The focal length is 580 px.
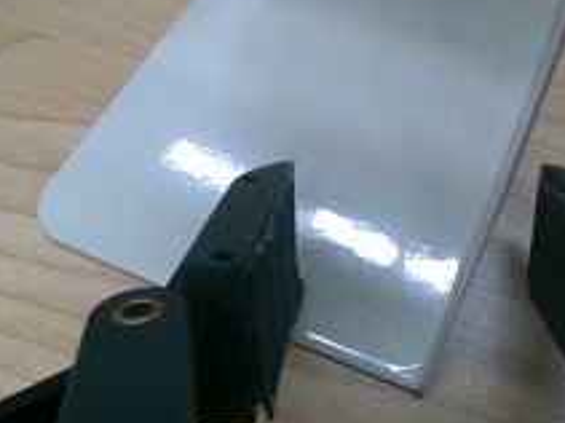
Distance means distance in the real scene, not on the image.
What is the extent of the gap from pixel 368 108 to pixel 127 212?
0.055 metres

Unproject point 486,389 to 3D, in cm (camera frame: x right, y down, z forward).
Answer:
(3.5, 3.1, 9.7)

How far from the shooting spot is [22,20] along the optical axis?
0.157m

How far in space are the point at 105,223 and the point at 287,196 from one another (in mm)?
48

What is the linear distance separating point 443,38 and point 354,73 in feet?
0.078

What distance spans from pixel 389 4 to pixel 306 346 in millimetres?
87

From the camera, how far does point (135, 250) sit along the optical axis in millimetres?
119

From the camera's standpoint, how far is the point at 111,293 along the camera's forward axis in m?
0.117

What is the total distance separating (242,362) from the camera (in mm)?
69

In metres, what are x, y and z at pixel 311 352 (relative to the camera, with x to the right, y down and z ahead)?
(0.006, 0.025, 0.105)

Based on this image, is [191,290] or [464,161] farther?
[464,161]

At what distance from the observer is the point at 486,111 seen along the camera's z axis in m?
0.122

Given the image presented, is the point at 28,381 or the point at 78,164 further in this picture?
the point at 78,164

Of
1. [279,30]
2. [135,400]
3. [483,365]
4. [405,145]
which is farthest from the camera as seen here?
[279,30]

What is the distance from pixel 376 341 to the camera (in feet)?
0.338

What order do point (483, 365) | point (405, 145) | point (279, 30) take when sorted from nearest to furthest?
point (483, 365) < point (405, 145) < point (279, 30)

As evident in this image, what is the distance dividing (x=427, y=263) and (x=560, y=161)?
3.8cm

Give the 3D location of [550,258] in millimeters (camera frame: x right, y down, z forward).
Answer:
(41, 7, 85)

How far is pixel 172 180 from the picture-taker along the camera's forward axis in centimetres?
12.5

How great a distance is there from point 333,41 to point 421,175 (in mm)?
42

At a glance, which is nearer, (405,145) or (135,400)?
(135,400)

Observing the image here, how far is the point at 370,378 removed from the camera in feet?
0.331

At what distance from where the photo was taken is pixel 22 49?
0.151 metres
